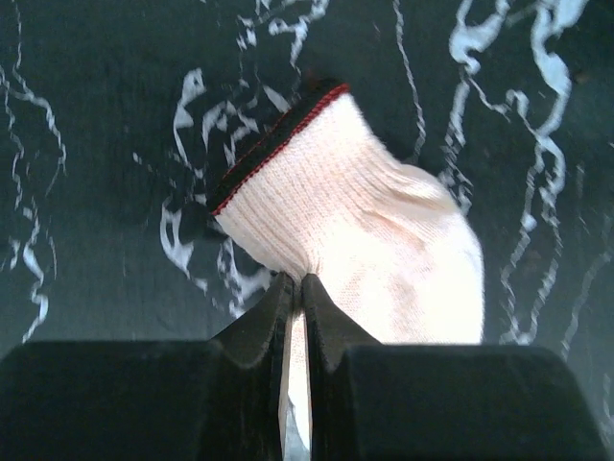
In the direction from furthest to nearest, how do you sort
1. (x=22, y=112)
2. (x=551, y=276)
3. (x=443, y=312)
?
(x=551, y=276) → (x=443, y=312) → (x=22, y=112)

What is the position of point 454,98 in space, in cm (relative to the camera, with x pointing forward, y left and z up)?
(16.4, -6.8, 6.0)

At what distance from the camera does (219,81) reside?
0.471ft

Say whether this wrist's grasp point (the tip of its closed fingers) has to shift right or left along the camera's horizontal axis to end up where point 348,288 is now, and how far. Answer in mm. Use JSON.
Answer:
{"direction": "right", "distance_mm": 20}

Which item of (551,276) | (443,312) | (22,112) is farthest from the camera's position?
(551,276)

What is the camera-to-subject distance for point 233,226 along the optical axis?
13.5 cm

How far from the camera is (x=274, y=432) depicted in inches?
2.72

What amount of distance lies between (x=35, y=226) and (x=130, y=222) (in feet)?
0.114

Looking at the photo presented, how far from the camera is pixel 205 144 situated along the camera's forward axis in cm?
14.8

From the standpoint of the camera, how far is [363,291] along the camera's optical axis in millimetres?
152

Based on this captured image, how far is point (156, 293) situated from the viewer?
6.25 inches

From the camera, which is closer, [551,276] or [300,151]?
[300,151]

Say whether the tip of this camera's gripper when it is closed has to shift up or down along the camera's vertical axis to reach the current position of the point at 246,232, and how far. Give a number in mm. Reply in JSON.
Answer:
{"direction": "up", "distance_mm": 19}

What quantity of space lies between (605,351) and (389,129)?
0.192 meters

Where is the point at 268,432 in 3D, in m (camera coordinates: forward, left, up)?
(0.066, 0.006, -0.035)

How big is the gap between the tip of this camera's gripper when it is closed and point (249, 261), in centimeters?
2.6

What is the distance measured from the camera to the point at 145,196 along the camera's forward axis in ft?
0.487

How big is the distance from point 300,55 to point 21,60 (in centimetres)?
10.0

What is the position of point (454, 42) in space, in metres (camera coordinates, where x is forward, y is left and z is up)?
(0.158, -0.066, 0.081)

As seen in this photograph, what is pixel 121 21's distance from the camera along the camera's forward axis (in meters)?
0.133

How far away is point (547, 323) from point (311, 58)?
0.187 meters

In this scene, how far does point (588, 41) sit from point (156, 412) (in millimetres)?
226

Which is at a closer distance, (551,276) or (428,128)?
(428,128)

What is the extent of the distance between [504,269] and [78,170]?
200 mm

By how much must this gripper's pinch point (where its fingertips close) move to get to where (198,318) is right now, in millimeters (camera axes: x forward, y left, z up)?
(16, 44, -18)

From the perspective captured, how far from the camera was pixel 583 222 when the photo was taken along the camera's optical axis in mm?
195

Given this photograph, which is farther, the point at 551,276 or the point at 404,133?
the point at 551,276
